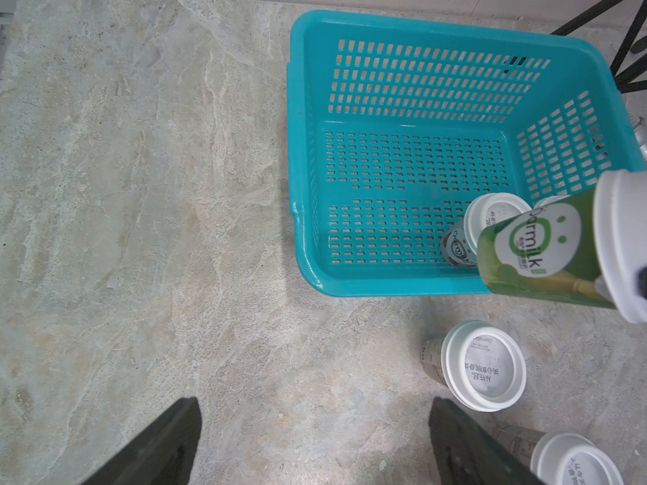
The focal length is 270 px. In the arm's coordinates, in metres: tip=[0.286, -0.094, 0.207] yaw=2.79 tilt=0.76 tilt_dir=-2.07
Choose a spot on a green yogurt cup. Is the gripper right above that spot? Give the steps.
Green yogurt cup: at (548, 251)
Where the gripper would land: (290, 361)
Gap right in the picture ≈ 0.127 m
Gap up in the picture ≈ 0.063 m
Picture right, in the arm's axes = (cos(yaw), sin(yaw)) = (cos(2.79), sin(2.79)) = (-0.939, 0.344)
Picture up, in the arm's axes = (-sin(yaw), cos(yaw)) = (-0.344, -0.939)
Move = gap right × picture right + gap up × picture up = 0.127 × (-0.939, 0.344) + 0.063 × (-0.344, -0.939) = (-0.141, -0.015) m
New position = tip + move = (0.286, -0.094) + (-0.141, -0.015) = (0.145, -0.109) m
Distance to move = √((-0.141)² + (-0.015)²) = 0.142 m
Lined up (within 0.02 m)? 0.142 ≥ 0.02, so no
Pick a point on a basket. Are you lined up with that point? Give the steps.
Basket: at (295, 126)
Where the gripper would land: (290, 361)
Gap right in the picture ≈ -0.005 m
Gap up in the picture ≈ 0.183 m
Picture right, in the arm's axes = (cos(yaw), sin(yaw)) = (cos(2.79), sin(2.79)) = (-0.939, 0.344)
Picture up, in the arm's axes = (-sin(yaw), cos(yaw)) = (-0.344, -0.939)
Move = gap right × picture right + gap up × picture up = -0.005 × (-0.939, 0.344) + 0.183 × (-0.344, -0.939) = (-0.058, -0.174) m
New position = tip + move = (0.286, -0.094) + (-0.058, -0.174) = (0.228, -0.268) m
Distance to move = √((-0.058)² + (-0.174)²) = 0.183 m
Lined up (within 0.02 m)? 0.183 ≥ 0.02, so no
